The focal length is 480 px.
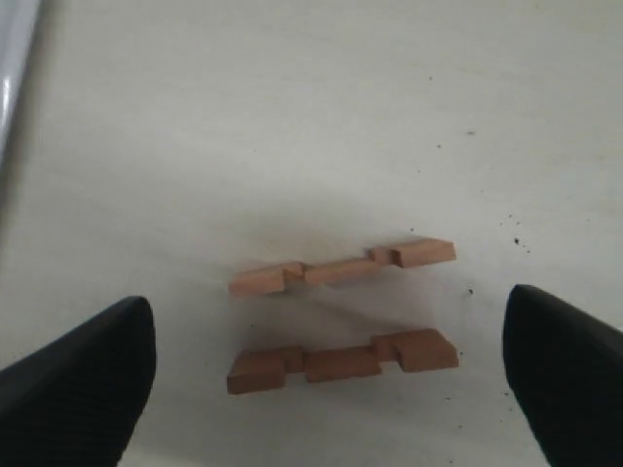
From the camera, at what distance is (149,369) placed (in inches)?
4.61

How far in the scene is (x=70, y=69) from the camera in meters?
0.179

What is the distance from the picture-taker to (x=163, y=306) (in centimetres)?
17.8

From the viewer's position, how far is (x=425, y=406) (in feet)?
0.587

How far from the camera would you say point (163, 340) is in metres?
0.178

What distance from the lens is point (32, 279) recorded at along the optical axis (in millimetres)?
177

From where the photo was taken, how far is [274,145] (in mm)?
180

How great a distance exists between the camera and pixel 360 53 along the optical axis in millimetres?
181

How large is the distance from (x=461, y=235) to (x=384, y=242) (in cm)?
2.9

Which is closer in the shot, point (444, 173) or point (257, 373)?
point (257, 373)

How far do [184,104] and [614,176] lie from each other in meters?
0.163

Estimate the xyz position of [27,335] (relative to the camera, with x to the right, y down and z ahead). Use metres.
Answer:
(-0.103, 0.044, 0.177)

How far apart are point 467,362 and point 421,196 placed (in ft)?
0.210

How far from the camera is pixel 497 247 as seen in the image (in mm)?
180

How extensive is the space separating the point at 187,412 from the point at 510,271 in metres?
0.130

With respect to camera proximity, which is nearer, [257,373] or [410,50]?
[257,373]

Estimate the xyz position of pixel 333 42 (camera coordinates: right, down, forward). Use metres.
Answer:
(0.009, -0.065, 0.181)

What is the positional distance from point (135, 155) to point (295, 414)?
0.370ft

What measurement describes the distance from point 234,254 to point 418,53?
0.335ft

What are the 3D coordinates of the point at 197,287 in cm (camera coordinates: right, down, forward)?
(-4.2, 2.7, 17.8)

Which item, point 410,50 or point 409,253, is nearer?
point 409,253
